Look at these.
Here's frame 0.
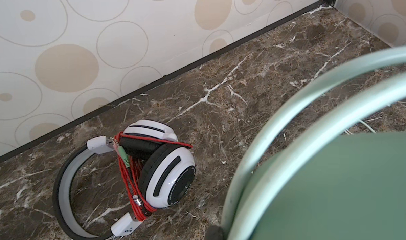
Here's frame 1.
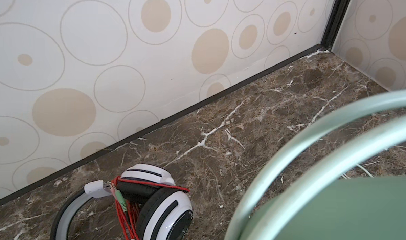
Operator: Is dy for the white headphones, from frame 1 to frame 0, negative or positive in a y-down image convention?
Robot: Negative
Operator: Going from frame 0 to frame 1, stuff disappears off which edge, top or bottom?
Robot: Bottom
